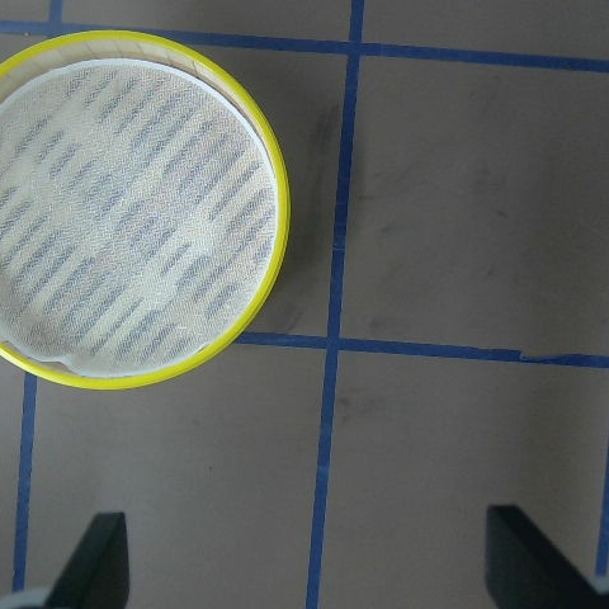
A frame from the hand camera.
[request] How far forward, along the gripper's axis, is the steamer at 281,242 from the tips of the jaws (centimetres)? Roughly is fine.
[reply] About 22 centimetres
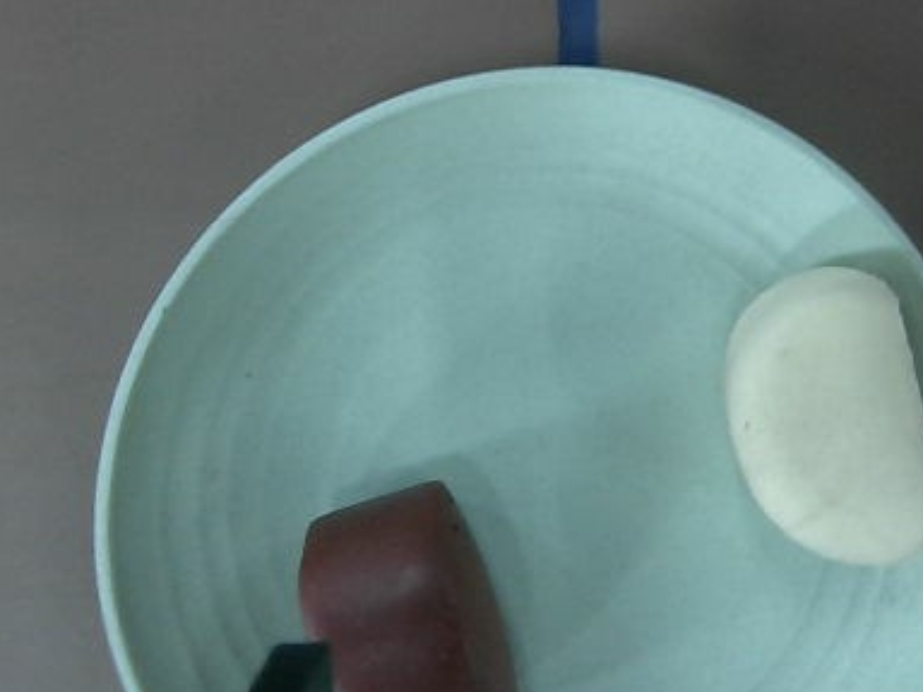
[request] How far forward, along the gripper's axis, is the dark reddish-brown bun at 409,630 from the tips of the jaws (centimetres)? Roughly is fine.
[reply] About 7 centimetres
